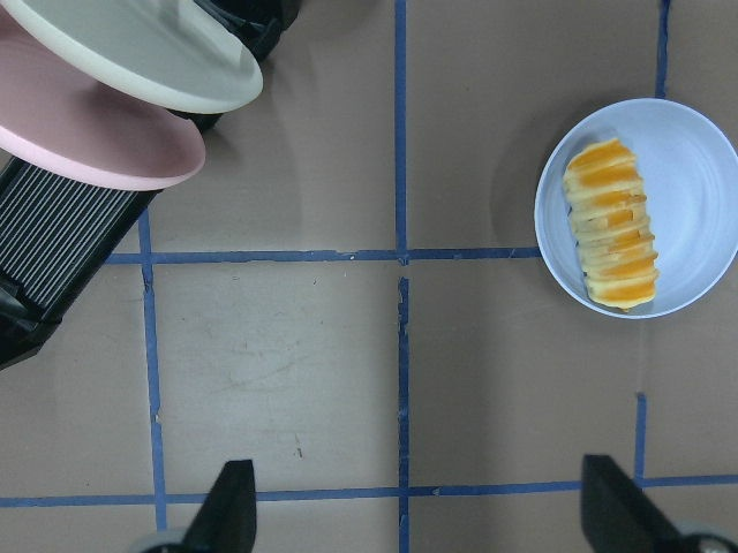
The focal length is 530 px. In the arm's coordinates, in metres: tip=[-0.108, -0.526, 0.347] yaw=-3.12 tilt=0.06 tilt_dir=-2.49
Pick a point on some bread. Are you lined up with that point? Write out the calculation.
Bread: pixel (603, 183)
Going straight down, the gripper lands at: (369, 310)
Gap right in the image ≈ 0.203 m
Gap up in the image ≈ 0.112 m
Image right, in the arm's axes = (cos(yaw), sin(yaw)) = (cos(-3.12), sin(-3.12)) = (-1.000, -0.022)
Image up, in the arm's axes = (-sin(yaw), cos(yaw)) = (0.022, -1.000)
Move = gap right * image right + gap up * image up = 0.203 * (-1.000, -0.022) + 0.112 * (0.022, -1.000) = (-0.201, -0.116) m
Target = tip + move = (-0.108, -0.526) + (-0.201, -0.116) = (-0.309, -0.642) m
Distance to move = sqrt((-0.201)^2 + (-0.116)^2) = 0.232 m
Lined up (within 0.02 m)? 0.232 >= 0.02, so no
